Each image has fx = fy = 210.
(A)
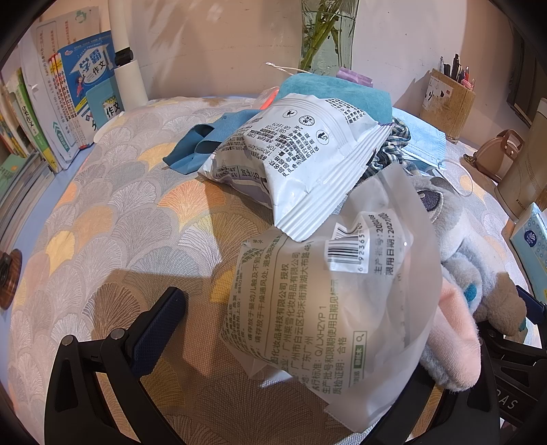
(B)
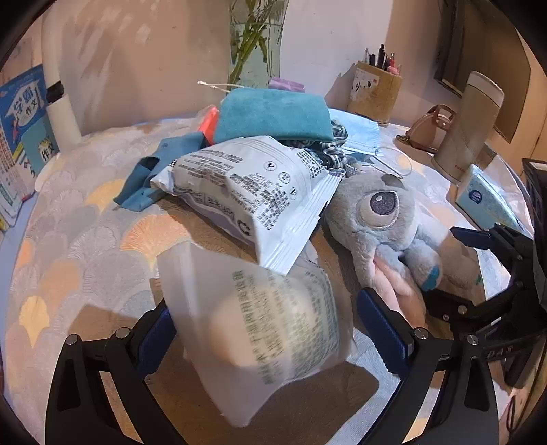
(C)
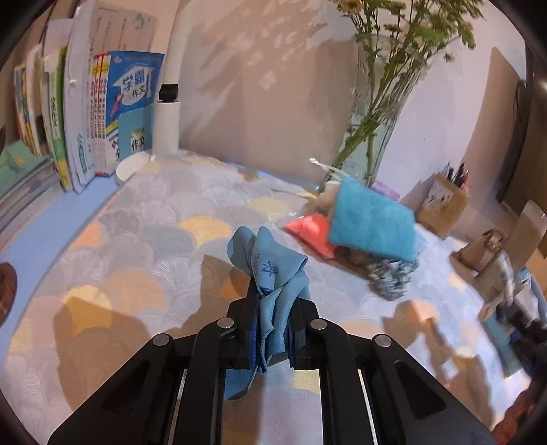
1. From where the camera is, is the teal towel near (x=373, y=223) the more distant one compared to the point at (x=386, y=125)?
No
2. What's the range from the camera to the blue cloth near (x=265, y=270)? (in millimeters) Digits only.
106
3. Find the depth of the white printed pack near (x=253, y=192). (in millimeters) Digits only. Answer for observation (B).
108
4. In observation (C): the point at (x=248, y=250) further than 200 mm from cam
No
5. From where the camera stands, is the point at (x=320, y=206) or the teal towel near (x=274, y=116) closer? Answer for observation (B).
point at (x=320, y=206)
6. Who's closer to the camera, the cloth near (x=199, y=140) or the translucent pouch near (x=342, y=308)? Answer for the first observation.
translucent pouch
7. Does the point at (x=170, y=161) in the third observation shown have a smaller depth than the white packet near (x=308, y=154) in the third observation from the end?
No
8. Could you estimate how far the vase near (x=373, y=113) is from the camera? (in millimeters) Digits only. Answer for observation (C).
248
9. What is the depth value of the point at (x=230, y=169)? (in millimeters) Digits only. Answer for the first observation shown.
117
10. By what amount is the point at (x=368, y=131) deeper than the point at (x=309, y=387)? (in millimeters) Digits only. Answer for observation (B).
123
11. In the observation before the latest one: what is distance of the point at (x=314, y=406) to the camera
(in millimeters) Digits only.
77
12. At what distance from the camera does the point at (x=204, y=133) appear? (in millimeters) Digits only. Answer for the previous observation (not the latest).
168
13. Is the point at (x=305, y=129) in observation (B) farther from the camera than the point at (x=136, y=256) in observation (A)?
Yes
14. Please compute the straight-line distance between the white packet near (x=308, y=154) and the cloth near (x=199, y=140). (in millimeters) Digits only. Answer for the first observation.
108
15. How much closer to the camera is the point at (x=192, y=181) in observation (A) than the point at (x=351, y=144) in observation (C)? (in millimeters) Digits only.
136
